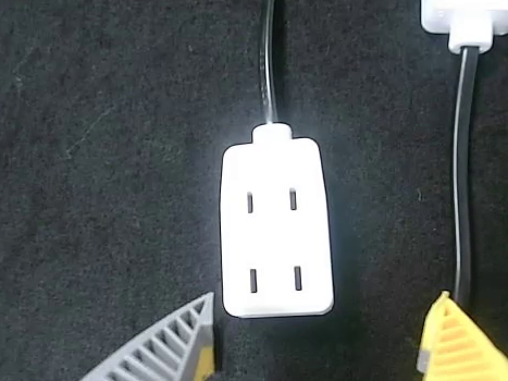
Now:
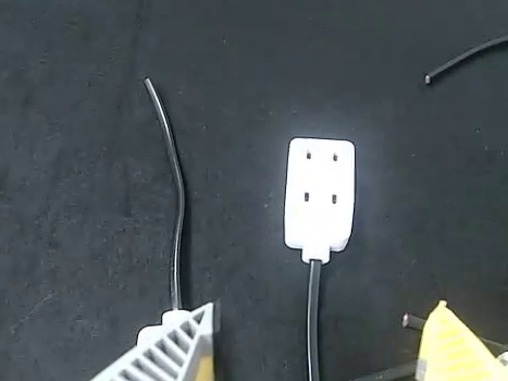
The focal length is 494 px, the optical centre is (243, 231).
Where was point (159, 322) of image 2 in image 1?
[248, 143]
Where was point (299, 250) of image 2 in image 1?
[444, 36]
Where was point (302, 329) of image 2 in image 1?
[446, 147]
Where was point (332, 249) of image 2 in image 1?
[495, 32]
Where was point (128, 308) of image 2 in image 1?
[207, 125]
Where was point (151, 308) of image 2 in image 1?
[238, 123]
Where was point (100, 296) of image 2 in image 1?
[170, 110]
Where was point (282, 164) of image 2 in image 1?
out of view
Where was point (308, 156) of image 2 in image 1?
out of view
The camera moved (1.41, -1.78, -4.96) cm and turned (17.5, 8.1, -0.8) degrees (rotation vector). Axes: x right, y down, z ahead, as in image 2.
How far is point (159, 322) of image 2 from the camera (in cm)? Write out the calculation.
Same point in image 1: (248, 143)
Lens distortion: small
With the camera's turn undone = (248, 143) rotated by (-17.5, -8.1, 0.8) degrees = (178, 295)
Shift in y = 295 - 322 = -27 px
Pixels from centre = 295 - 231 = 64 px
Depth = (focal length * move down - pixels from centre * move ahead) / shift = (494 * (-1.78) - 64 * (-4.96)) / (-27) = (-879.32 - (-317.44)) / (-27) = -561.88 / (-27) = 20.8 cm
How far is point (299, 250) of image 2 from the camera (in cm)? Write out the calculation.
Same point in image 1: (444, 36)
Lens distortion: small
With the camera's turn undone = (444, 36) rotated by (-17.5, -8.1, 0.8) degrees = (357, 203)
Shift in x = 357 - 299 = 58 px
Pixels from centre = 357 - 243 = 114 px
Depth = (focal length * move right - pixels from centre * move ahead) / shift = (494 * 1.41 - 114 * (-4.96)) / 58 = (696.54 - (-565.44)) / 58 = 1261.98 / 58 = 21.8 cm
